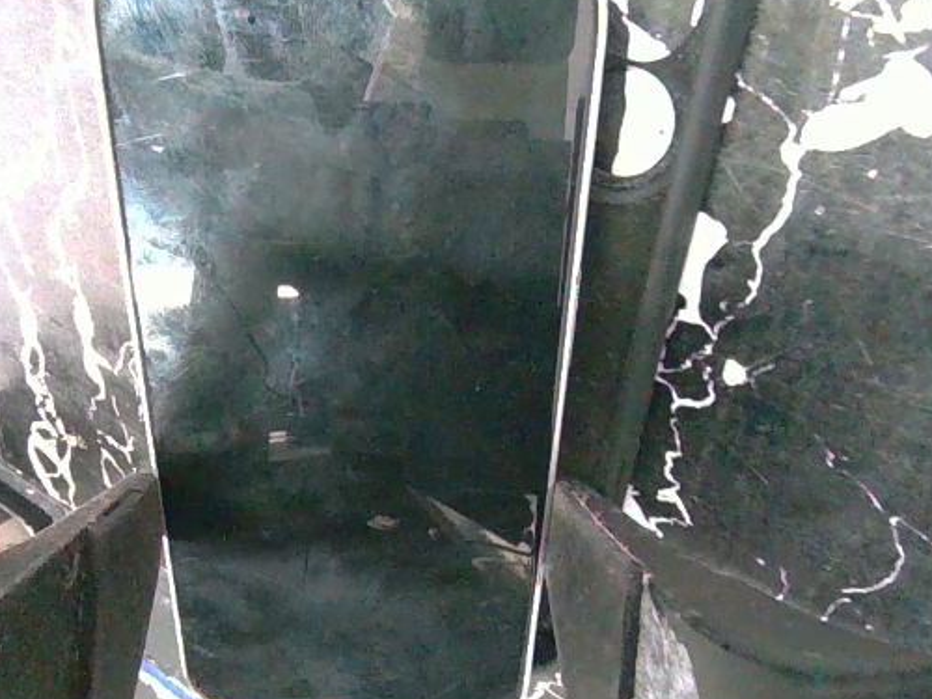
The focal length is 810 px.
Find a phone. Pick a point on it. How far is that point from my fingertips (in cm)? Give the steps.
Where the fingertips would meet: at (355, 495), depth ~ 14.9 cm
Phone: at (355, 82), depth ~ 11.4 cm
Ahead = object depth - fingertip depth = 11.4 - 14.9 = -3.5 cm
Right of the fingertips ~ 0.2 cm
Down from the fingertips ~ -6.3 cm
Total distance = sqrt(ahead**2 + right**2 + down**2) = sqrt((-3.5)**2 + 0.2**2 + (-6.3)**2) = 7.2 cm
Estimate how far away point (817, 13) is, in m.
0.11
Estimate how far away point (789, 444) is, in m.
0.14
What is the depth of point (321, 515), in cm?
14.6
